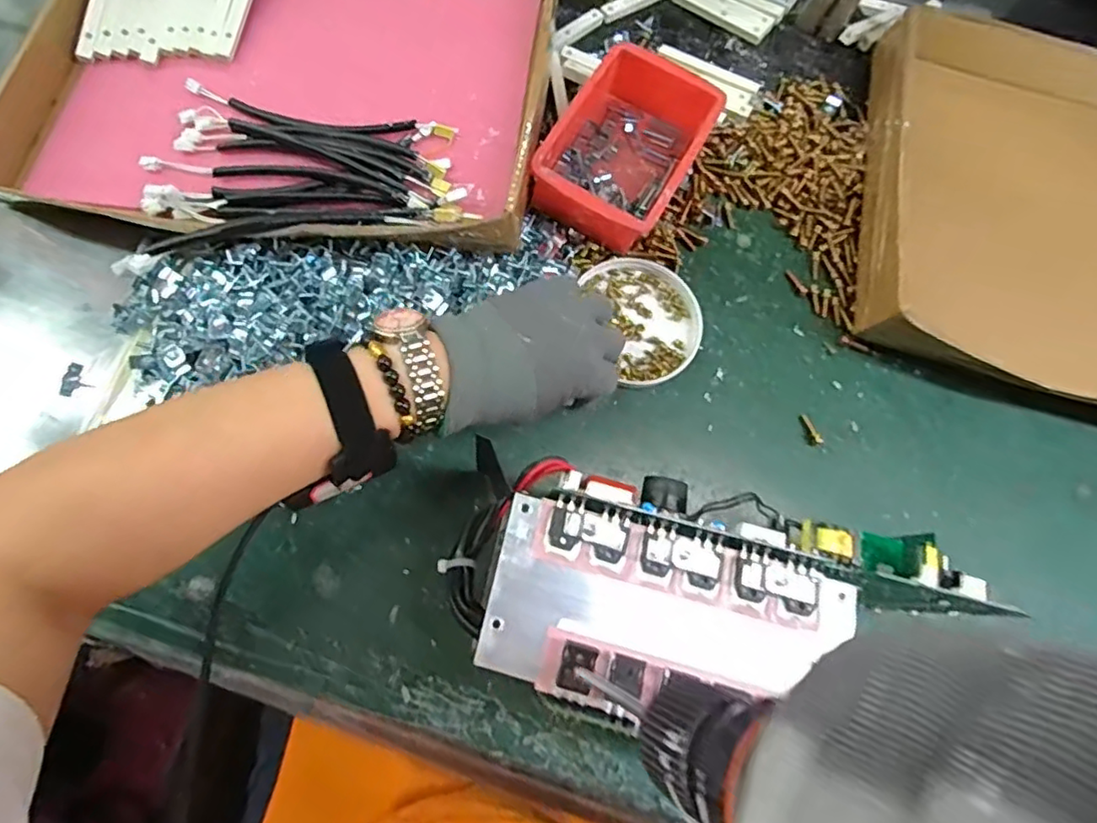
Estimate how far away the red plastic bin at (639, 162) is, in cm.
47.1
